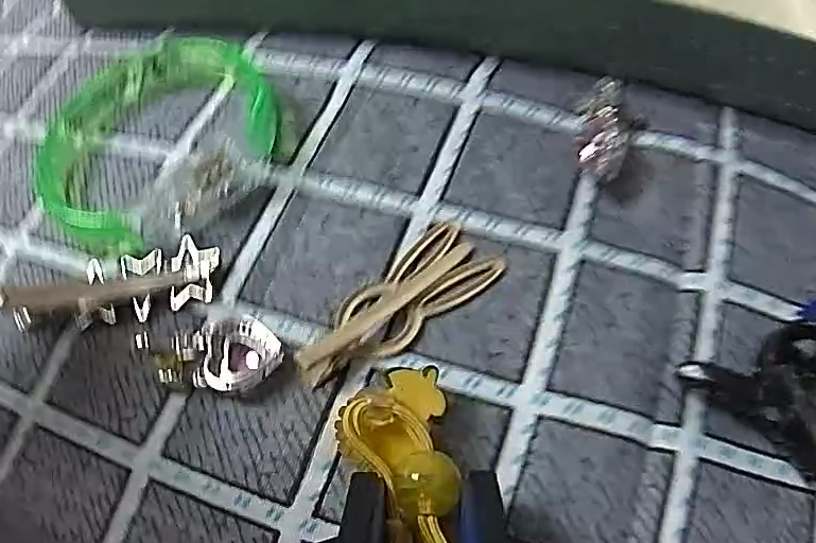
the beige clip at (404,303) camera distance: 15.6 cm
viewer distance to the heart pendant: 15.0 cm
the beige clip at (404,303) measured length: 5.3 cm
depth to the silver star clip at (118,287): 15.6 cm
